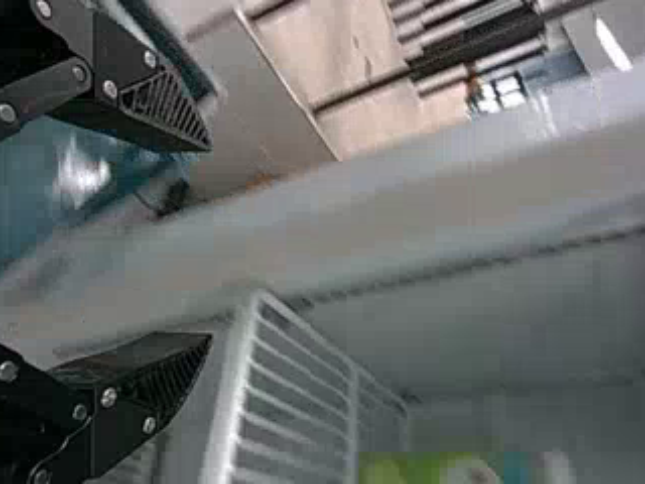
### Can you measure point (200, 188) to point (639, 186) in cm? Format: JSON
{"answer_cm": 121.3}

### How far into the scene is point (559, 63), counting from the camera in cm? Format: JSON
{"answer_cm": 486.7}

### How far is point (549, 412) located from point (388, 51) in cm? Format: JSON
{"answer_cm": 215.9}

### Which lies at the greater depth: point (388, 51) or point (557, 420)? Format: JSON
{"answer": "point (388, 51)"}

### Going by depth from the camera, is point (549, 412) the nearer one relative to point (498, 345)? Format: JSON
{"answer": false}

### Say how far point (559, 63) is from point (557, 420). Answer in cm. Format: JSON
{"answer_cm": 554.4}

